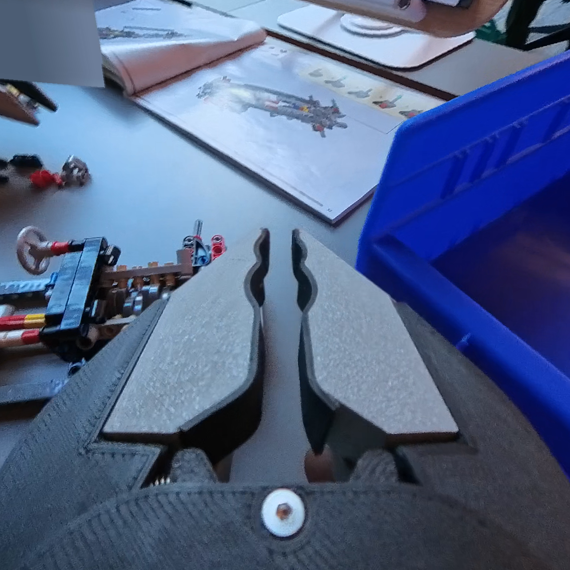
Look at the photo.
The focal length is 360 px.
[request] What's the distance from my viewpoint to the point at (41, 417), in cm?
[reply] About 6.7 centimetres from the camera.
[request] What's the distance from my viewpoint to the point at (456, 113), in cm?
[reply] About 14.9 centimetres from the camera.
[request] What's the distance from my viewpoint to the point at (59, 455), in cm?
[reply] About 6.1 centimetres from the camera.
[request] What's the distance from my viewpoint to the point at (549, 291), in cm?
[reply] About 21.4 centimetres from the camera.
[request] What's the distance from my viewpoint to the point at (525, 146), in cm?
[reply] About 20.6 centimetres from the camera.
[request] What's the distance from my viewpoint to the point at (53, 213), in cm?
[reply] About 25.4 centimetres from the camera.
